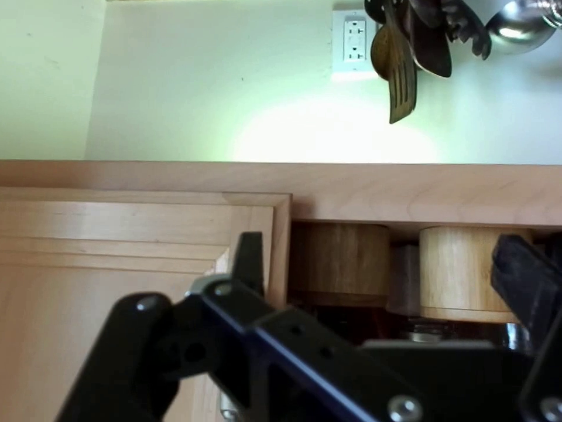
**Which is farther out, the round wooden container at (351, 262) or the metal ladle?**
the metal ladle

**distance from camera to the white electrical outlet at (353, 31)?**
66.1 cm

